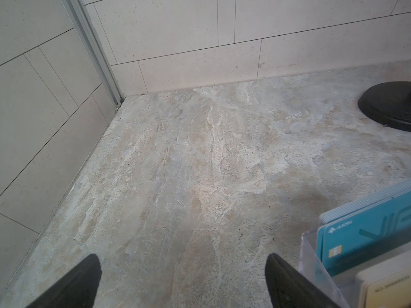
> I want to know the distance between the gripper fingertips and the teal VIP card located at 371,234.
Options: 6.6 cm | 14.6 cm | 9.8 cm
14.6 cm
